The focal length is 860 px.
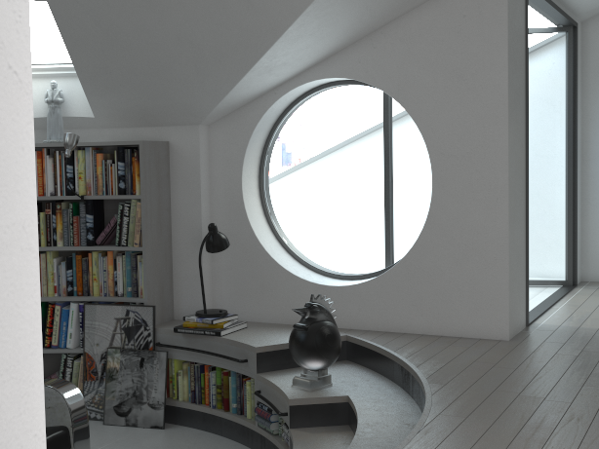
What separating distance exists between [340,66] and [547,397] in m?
2.78

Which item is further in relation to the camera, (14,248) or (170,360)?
(170,360)

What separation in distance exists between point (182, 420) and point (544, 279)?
2468 cm

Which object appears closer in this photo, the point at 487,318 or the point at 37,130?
the point at 487,318

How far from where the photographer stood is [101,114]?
651 cm

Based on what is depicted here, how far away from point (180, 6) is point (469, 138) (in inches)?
79.5

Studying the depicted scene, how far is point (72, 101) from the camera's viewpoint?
655cm

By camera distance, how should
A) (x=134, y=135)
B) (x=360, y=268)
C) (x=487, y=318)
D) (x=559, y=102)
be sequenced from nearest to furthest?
1. (x=487, y=318)
2. (x=134, y=135)
3. (x=360, y=268)
4. (x=559, y=102)

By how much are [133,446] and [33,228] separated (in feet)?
15.8

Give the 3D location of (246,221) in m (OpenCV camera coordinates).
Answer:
(-0.40, -0.02, 6.42)

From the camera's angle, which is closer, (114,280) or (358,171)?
(114,280)

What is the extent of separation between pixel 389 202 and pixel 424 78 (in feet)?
59.2

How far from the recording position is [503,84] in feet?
18.1

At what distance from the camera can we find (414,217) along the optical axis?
42.9m

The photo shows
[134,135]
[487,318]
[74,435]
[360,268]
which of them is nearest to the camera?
[74,435]

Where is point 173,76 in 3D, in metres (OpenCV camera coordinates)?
(-0.86, -1.01, 5.89)

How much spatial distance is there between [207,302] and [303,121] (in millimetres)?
31693

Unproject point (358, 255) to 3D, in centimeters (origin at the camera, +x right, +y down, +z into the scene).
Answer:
(180, 95, 2637)

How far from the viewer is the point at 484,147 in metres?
5.59

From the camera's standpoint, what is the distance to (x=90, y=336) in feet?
21.0

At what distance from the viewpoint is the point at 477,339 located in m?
5.67

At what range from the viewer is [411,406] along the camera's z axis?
4.75m

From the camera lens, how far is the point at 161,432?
6.06m
